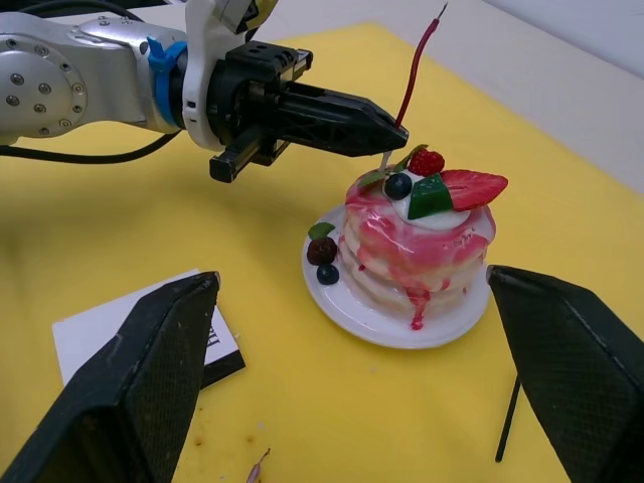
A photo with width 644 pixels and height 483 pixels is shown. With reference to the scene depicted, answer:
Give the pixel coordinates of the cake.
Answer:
(423, 243)

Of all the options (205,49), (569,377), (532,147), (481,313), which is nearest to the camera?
(569,377)

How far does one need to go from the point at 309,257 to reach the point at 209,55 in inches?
5.01

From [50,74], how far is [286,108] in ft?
0.417

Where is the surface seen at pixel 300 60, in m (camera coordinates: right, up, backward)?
(-0.014, 0.109, -0.243)

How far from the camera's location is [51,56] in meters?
0.206

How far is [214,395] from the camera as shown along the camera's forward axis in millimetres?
204

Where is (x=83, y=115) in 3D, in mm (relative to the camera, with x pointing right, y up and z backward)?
(-142, 72, -230)

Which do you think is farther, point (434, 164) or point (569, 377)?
point (434, 164)

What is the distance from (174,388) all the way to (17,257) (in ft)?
0.793

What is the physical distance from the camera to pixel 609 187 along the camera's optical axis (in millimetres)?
357

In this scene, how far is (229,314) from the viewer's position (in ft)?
0.777

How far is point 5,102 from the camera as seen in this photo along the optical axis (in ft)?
0.680

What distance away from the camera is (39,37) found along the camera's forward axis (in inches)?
7.94

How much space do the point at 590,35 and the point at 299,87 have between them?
619 millimetres

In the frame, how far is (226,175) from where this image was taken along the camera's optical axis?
0.198 m

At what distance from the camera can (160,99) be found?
229mm
